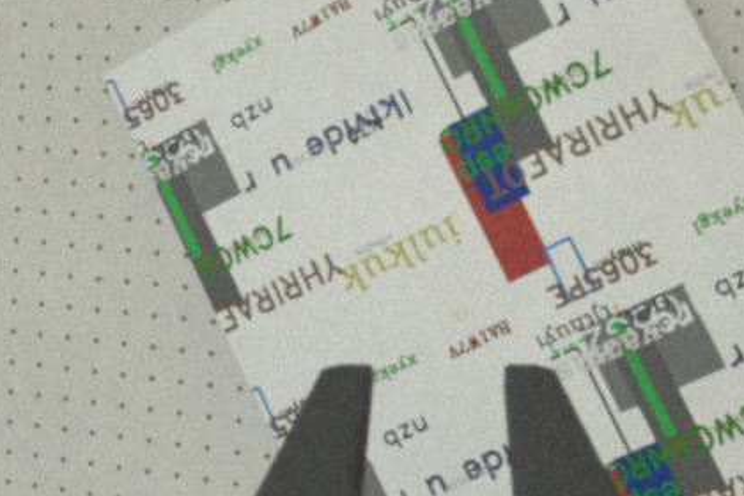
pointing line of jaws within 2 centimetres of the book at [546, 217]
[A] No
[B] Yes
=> A
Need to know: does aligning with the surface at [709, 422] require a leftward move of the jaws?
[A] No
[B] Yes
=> A
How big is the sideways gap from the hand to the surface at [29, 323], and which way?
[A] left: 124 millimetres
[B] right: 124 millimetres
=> A
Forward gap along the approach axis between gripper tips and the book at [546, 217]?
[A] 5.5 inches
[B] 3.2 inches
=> B
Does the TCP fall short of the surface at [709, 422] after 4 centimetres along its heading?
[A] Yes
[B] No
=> A
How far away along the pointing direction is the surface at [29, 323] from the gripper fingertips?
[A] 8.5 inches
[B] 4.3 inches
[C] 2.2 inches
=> B
